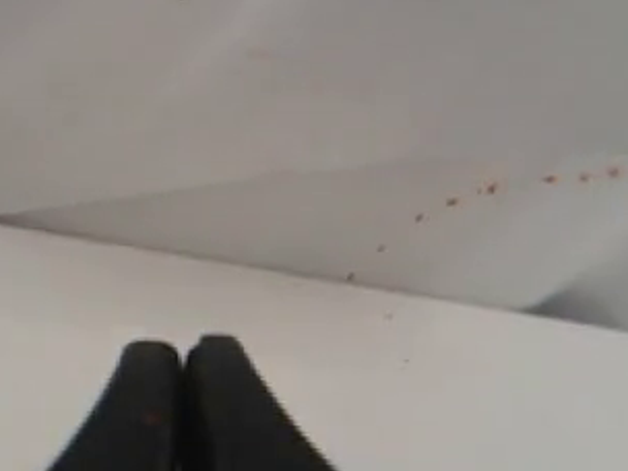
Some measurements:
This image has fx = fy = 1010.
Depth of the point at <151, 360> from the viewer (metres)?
0.109

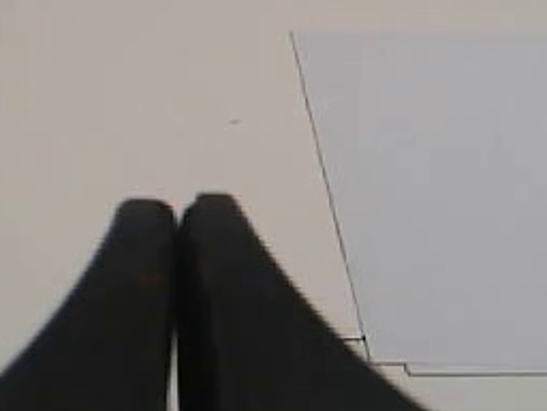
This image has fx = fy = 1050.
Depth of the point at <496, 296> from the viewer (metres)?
0.410

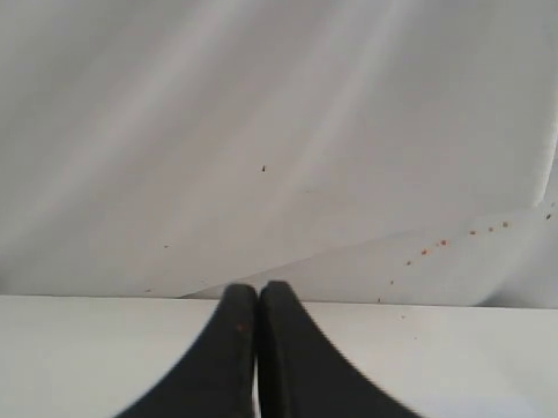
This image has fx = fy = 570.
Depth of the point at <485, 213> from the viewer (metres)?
0.789

